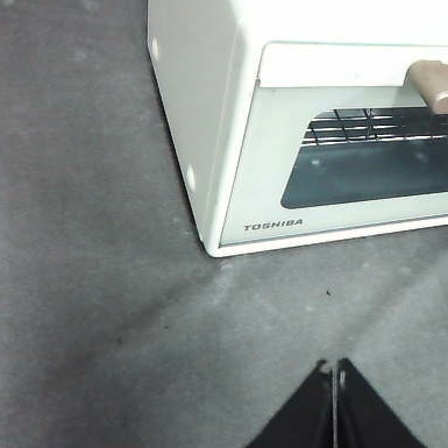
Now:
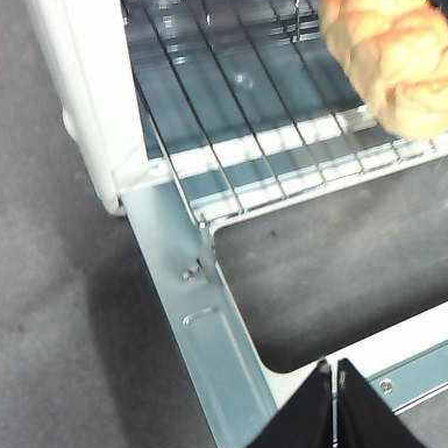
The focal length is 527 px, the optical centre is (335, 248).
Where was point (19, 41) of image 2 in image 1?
[139, 106]
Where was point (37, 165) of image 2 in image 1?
[144, 208]
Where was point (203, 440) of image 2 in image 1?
out of view
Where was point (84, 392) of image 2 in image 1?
[163, 402]
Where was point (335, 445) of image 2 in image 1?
on the gripper
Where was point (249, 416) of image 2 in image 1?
hidden
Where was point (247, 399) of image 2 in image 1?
hidden
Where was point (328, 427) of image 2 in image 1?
on the gripper
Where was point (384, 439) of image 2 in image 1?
on the gripper
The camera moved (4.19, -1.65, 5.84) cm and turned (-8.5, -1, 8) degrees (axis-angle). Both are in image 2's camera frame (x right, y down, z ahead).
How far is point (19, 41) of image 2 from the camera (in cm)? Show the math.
Same point in image 1: (139, 106)
Lens distortion: small
Corrected for the turn = (139, 106) rotated by (8.5, 1, -8) degrees = (116, 50)
Shift in x = 116 − 19 = 97 px
Pixels from centre = 116 − 335 = -219 px
Depth = (focal length × move right − pixels from centre × move ahead) ÷ shift = (527 × 4.19 − (-219) × 5.84) ÷ 97 = (2208.13 − (-1278.96)) ÷ 97 = 3487.09 ÷ 97 = 35.9 cm
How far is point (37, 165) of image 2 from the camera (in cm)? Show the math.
Same point in image 1: (144, 208)
Lens distortion: small
Corrected for the turn = (144, 208) rotated by (8.5, 1, -8) degrees = (142, 156)
Shift in x = 142 − 37 = 105 px
Pixels from centre = 142 − 335 = -193 px
Depth = (focal length × move right − pixels from centre × move ahead) ÷ shift = (527 × 4.19 − (-193) × 5.84) ÷ 105 = (2208.13 − (-1127.12)) ÷ 105 = 3335.25 ÷ 105 = 31.8 cm
